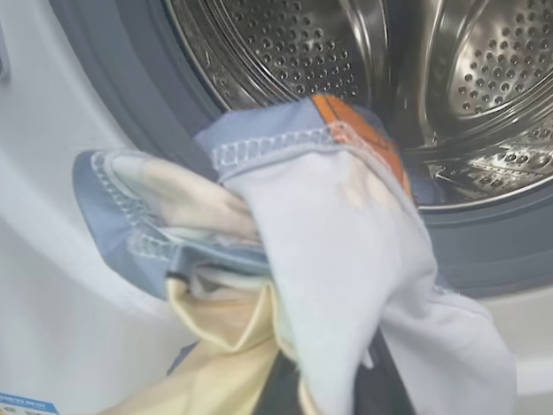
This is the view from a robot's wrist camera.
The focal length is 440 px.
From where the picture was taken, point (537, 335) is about 253 millimeters away.
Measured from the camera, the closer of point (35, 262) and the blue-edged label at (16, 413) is point (35, 262).
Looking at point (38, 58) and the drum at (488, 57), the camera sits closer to point (38, 58).
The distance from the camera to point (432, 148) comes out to 539 millimeters.
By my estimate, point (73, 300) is 290 millimeters from the camera.
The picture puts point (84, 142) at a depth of 234 millimeters.
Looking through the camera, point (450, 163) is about 522 millimeters away.
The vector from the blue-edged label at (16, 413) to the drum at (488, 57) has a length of 600 millimeters.
